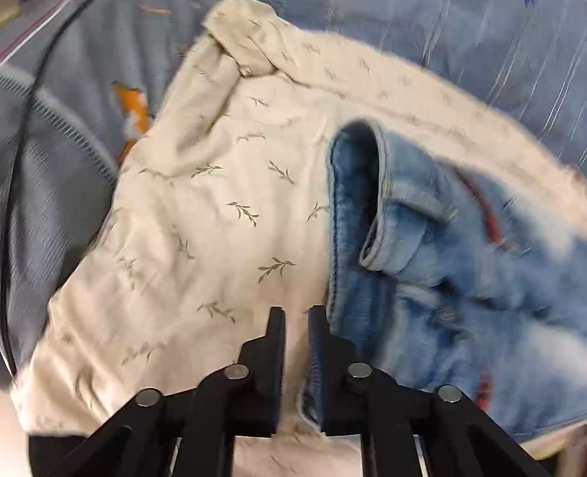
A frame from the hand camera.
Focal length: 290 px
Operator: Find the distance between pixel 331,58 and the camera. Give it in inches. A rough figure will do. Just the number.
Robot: 14
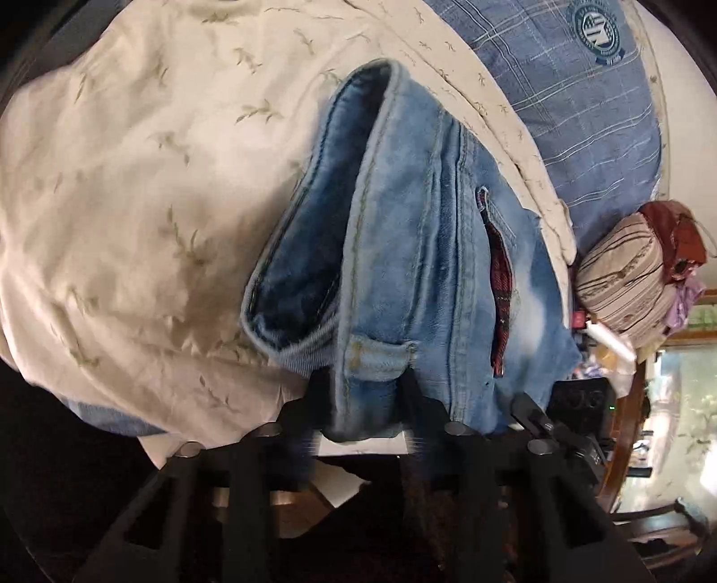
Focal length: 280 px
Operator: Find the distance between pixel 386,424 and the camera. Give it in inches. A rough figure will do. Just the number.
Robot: 4
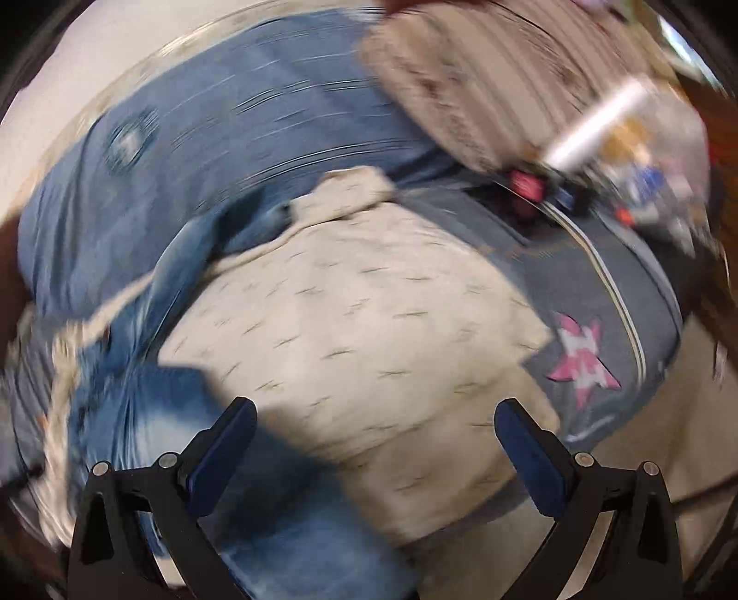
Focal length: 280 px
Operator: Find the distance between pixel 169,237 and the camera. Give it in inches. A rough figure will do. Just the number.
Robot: 17
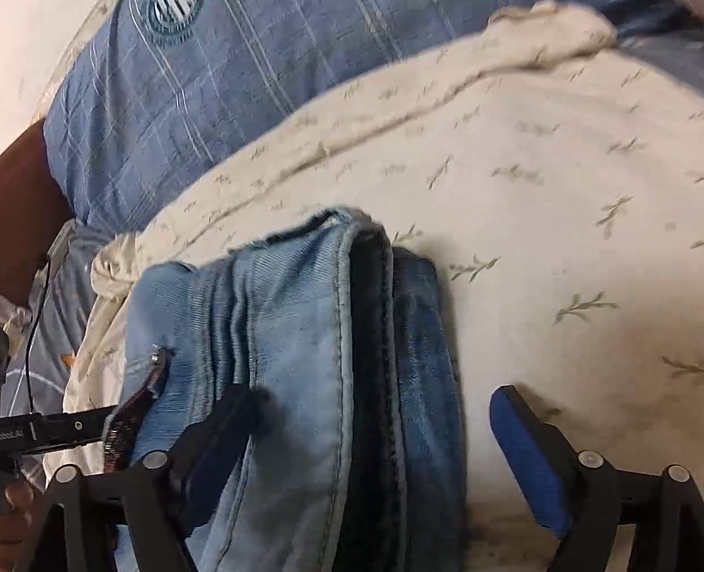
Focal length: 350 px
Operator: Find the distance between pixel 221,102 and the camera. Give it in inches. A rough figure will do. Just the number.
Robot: 16
